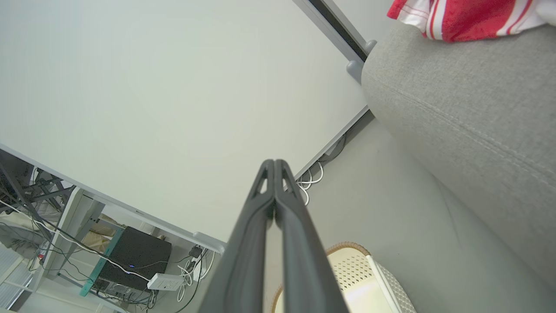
Give me the range from the camera to the spot at <294, 103>.
Estimated at 72 cm.
Do you think the spot at <186, 140> or the spot at <374, 34> is closer to the camera?
The spot at <374, 34> is nearer.
How much depth separates the spot at <417, 61> from the spot at <306, 80>?
That's about 42 cm.
How far is the spot at <207, 142> from me, looking through this camera?
I'd say 76 cm.
What is the depth value of the spot at <345, 22>?
Roughly 62 cm.
